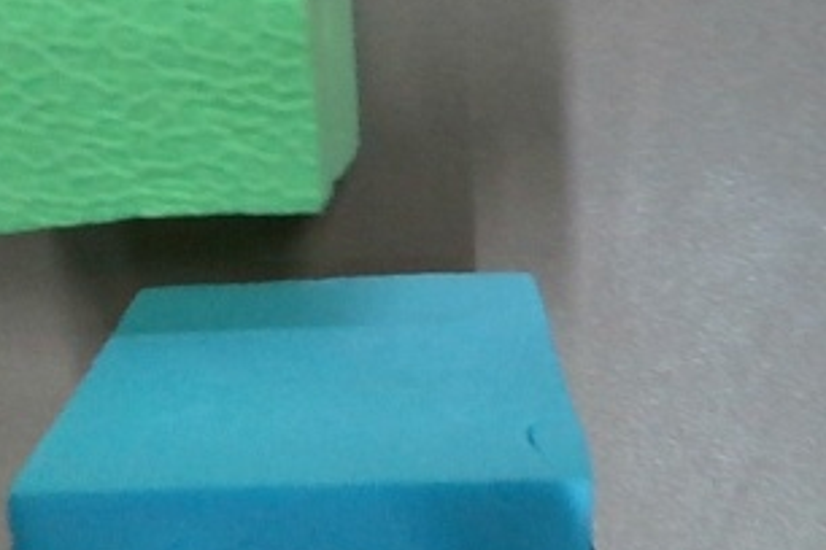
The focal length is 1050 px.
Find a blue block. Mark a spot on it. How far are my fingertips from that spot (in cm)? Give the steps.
Where the fingertips would meet: at (337, 537), depth ≈ 16.4 cm
Blue block: at (300, 516), depth ≈ 10.1 cm
Ahead = object depth - fingertip depth = 10.1 - 16.4 = -6.3 cm
Right of the fingertips ≈ 0.1 cm
Down from the fingertips ≈ -2.5 cm
Straight-line distance = √(ahead² + right² + down²) = √((-6.3)² + 0.1² + (-2.5)²) = 6.8 cm
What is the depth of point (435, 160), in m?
0.19
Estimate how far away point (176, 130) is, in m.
0.12
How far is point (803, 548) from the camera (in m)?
0.20
